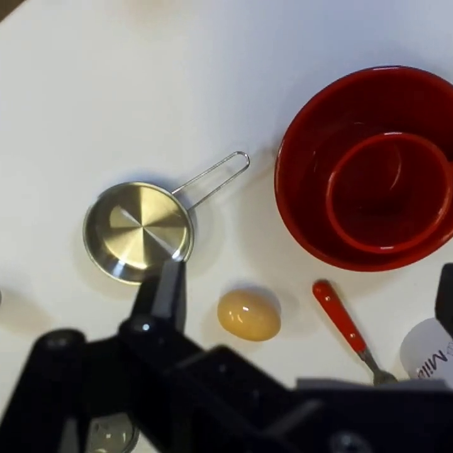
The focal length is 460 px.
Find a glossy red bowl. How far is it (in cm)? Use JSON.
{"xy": [355, 107], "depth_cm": 37.5}
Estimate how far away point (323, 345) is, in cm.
48.6
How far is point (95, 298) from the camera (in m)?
0.475
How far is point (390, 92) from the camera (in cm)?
35.3
